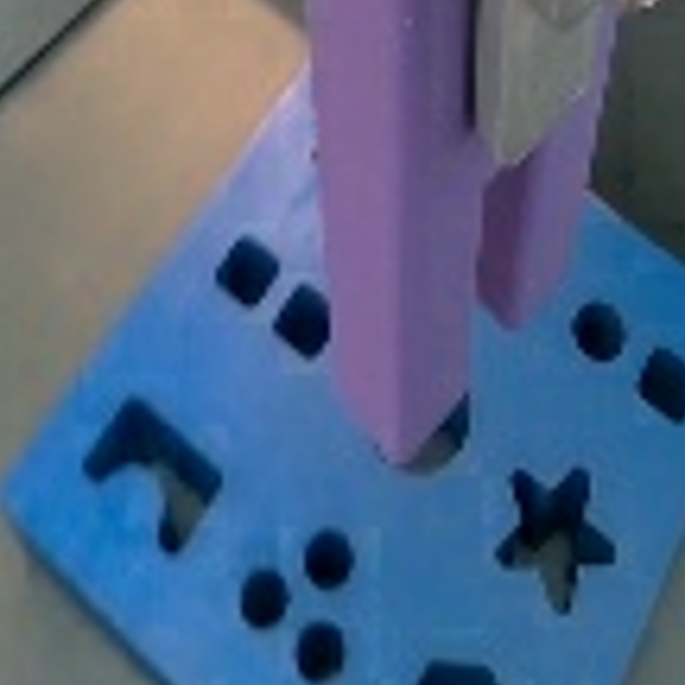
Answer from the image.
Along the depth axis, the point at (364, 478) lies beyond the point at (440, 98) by 262 mm.
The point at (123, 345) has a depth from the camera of 422 mm.
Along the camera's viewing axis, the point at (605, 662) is 366 mm out.
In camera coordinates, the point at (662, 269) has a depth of 425 mm.
